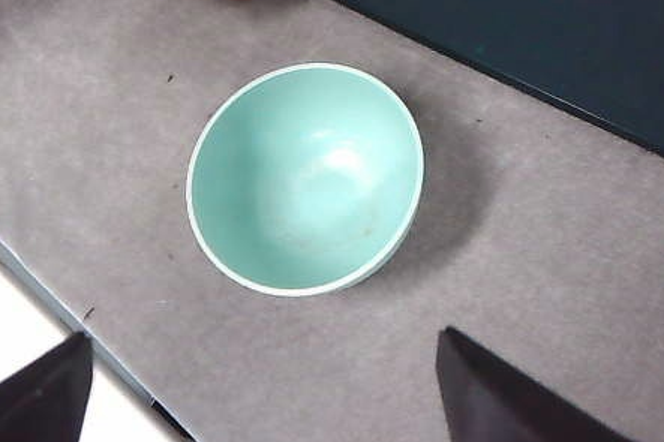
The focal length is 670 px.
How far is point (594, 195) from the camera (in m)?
0.329
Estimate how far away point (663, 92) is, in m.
0.330
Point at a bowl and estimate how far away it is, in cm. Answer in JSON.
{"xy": [306, 168], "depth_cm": 38.1}
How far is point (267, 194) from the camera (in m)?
0.383
